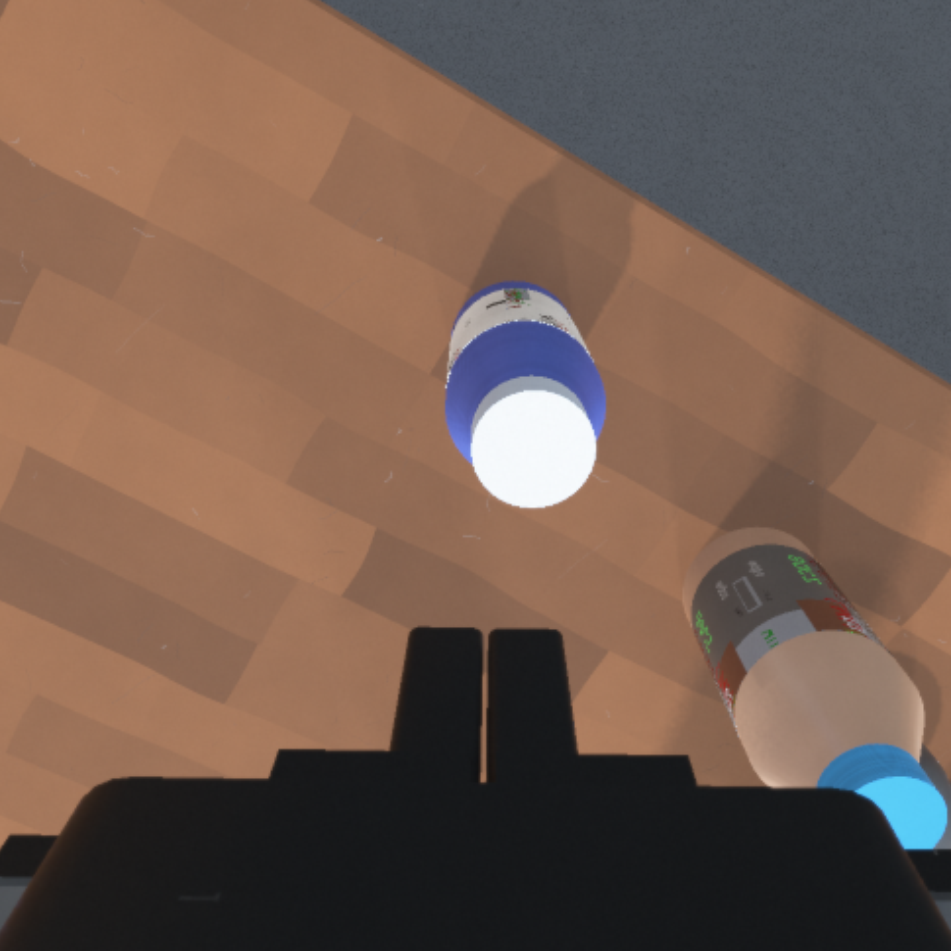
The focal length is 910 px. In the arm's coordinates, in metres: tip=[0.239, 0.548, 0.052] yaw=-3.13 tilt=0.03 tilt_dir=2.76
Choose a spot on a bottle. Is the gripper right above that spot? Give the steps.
Bottle: at (522, 395)
Going straight down, the gripper lands at: (479, 438)
Offset right in the picture ≈ 0.010 m
Offset up in the picture ≈ 0.011 m
Picture right, in the arm's axes = (cos(yaw), sin(yaw)) = (cos(-3.13), sin(-3.13)) = (-1.000, -0.012)
Picture up, in the arm's axes = (-sin(yaw), cos(yaw)) = (0.012, -1.000)
Move = offset right · picture right + offset up · picture up = 0.010 · (-1.000, -0.012) + 0.011 · (0.012, -1.000) = (-0.010, -0.011) m
New position = tip + move = (0.239, 0.548) + (-0.010, -0.011) = (0.229, 0.537) m
Distance to move = √((-0.010)² + (-0.011)²) = 0.015 m
Lined up (within 0.02 m)? 0.015 < 0.02, so yes
